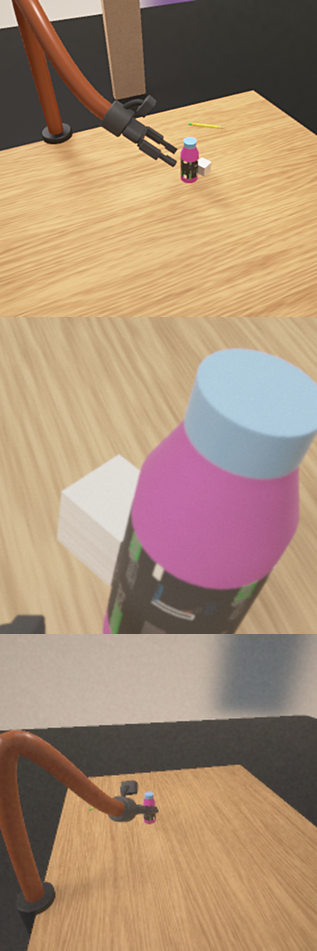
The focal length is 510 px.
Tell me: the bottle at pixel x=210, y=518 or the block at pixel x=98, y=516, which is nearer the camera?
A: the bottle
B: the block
A
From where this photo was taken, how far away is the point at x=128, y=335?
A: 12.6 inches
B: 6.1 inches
A
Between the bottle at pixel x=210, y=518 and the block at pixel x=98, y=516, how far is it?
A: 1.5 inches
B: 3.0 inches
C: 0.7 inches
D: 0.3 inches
B
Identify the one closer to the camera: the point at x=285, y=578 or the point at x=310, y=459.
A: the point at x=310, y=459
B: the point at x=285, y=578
B
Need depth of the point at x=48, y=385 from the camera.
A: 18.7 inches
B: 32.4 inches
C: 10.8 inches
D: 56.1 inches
C
